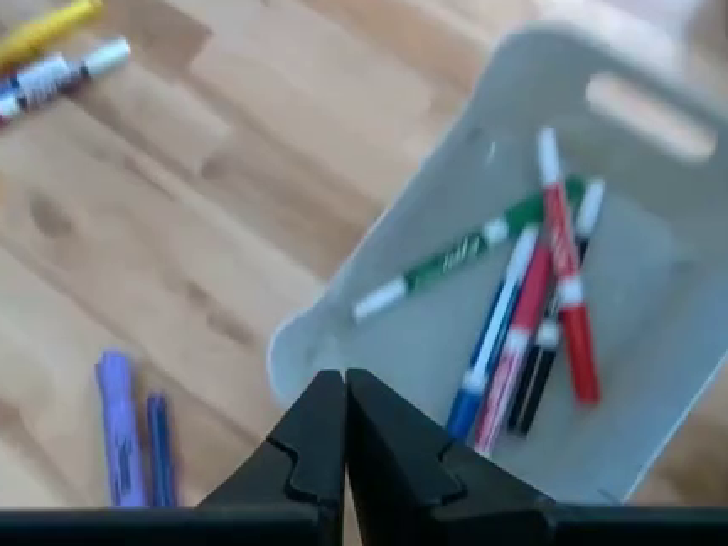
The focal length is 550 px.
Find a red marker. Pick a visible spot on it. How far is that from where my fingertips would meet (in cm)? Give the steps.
Where the fingertips would meet: at (349, 391), depth: about 10.9 cm
Red marker: at (558, 213), depth: about 27.3 cm
Ahead = object depth - fingertip depth = 27.3 - 10.9 = 16.4 cm
Right of the fingertips: about 12.1 cm
Down from the fingertips: about -6.2 cm
Straight-line distance = sqrt(ahead^2 + right^2 + down^2) = sqrt(16.4^2 + 12.1^2 + (-6.2)^2) = 21.3 cm
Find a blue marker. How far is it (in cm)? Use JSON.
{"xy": [486, 349], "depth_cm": 27.1}
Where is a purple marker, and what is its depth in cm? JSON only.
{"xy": [112, 369], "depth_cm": 29.3}
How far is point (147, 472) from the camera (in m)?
0.29
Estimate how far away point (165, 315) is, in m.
0.31
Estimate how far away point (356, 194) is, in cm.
30.8
